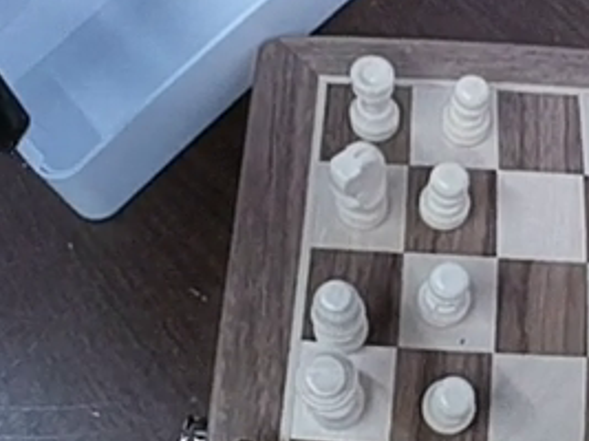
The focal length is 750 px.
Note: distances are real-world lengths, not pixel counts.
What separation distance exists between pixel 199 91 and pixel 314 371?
113mm

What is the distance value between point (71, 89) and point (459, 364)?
0.625 feet

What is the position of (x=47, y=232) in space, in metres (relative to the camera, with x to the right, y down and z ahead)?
(-0.096, 0.004, 0.280)

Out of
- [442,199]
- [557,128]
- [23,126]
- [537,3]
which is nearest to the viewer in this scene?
[23,126]

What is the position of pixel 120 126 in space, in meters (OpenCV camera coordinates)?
(-0.059, -0.032, 0.247)

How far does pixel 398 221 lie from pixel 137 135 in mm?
94

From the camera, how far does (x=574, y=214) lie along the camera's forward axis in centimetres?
23.3

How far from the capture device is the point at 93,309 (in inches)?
10.49

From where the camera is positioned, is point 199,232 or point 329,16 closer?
point 199,232

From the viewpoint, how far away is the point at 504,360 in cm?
21.9

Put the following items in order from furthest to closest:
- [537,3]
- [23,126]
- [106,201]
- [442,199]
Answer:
[537,3] → [106,201] → [442,199] → [23,126]

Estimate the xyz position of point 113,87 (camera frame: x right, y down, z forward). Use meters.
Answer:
(-0.074, -0.055, 0.298)

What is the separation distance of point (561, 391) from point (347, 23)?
168mm

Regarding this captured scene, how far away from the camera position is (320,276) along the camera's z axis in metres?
0.236

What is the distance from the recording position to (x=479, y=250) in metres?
0.233

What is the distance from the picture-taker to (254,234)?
24.5cm

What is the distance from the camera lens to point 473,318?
0.741 ft

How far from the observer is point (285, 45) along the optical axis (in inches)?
10.63

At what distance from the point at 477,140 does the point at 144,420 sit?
148 millimetres

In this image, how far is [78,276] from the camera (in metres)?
0.272

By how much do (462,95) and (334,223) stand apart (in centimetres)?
5.8

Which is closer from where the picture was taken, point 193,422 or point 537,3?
point 193,422

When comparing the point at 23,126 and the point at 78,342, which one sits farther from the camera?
the point at 78,342
